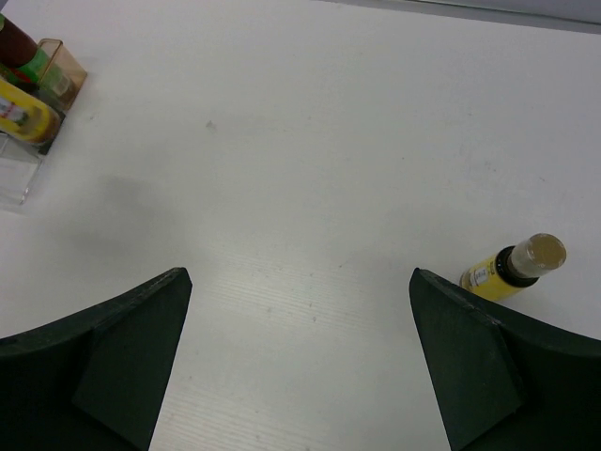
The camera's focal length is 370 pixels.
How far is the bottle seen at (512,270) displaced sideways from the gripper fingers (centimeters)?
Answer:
Best guess: 17.6 cm right.
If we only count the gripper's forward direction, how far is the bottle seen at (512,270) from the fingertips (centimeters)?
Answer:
Approx. 8.9 cm.
